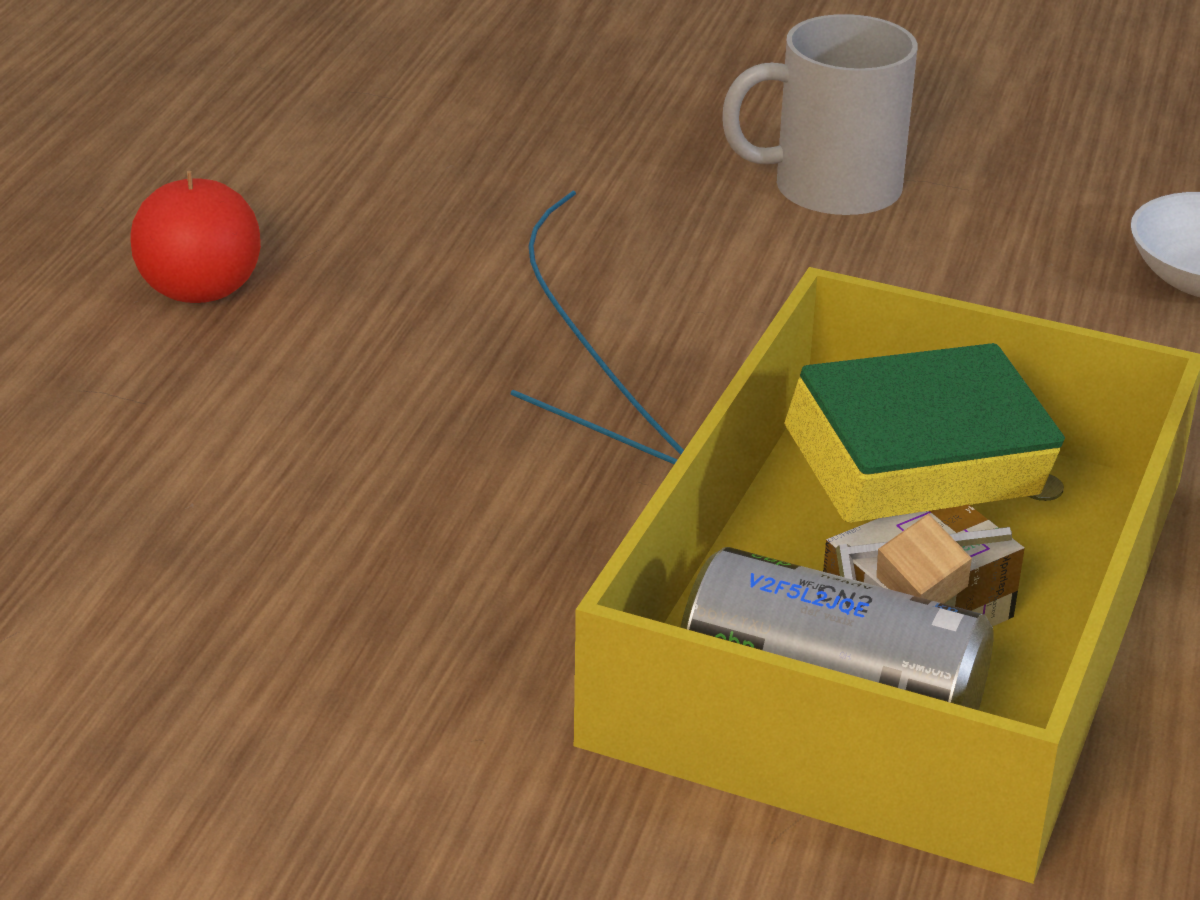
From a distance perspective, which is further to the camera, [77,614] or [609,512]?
[609,512]

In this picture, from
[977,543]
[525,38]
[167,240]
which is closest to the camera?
[977,543]

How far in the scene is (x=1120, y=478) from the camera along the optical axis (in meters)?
1.145

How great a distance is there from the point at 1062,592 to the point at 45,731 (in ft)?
1.518

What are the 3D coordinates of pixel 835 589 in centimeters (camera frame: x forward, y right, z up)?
(96.3, 9.8, -5.8)

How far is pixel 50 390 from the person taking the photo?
1.198 m

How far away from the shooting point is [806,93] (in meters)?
1.332

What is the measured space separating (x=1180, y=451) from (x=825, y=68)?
0.338 metres

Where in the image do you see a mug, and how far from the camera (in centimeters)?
[836,113], 132.8 centimeters

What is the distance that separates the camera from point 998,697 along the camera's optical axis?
39.73 inches

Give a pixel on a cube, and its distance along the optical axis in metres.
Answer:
[924,562], 0.980 metres

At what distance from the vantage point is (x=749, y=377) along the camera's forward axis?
1.084 m

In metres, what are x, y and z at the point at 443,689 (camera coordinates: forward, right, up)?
(1.012, -0.069, -0.105)

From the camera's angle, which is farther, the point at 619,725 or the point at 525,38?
the point at 525,38

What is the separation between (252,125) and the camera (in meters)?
1.445

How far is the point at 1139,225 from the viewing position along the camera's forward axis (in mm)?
1310

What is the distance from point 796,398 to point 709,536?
7.9 cm

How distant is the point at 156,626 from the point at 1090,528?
444mm

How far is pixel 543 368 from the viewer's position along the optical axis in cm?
122.3
